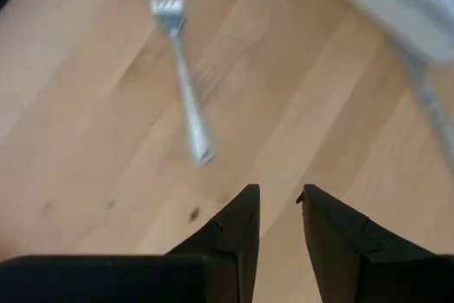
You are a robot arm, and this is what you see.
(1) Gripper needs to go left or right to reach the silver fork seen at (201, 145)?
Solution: From what I can see, left.
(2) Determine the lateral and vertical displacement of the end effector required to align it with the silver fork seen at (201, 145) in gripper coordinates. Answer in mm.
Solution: You'd move 63 mm left and 29 mm down.
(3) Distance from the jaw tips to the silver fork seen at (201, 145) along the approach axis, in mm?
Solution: Looks like 145 mm.
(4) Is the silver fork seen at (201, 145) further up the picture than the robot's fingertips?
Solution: Yes.
